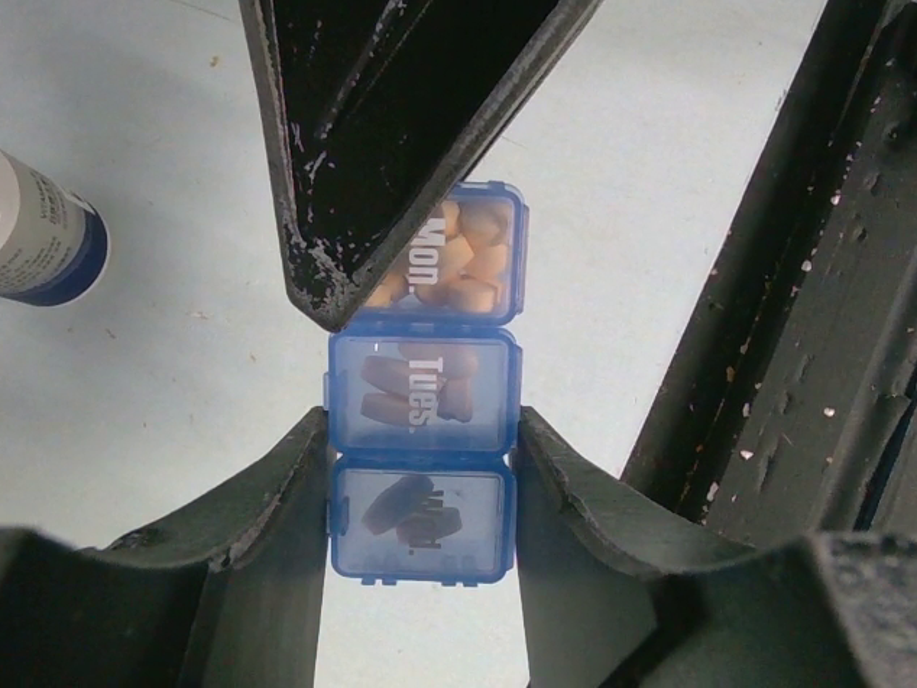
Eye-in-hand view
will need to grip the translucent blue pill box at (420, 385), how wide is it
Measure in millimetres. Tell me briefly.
The true width of the translucent blue pill box at (420, 385) is 24 millimetres.

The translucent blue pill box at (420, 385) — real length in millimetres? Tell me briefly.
Physically, the translucent blue pill box at (420, 385) is about 39 millimetres in length.

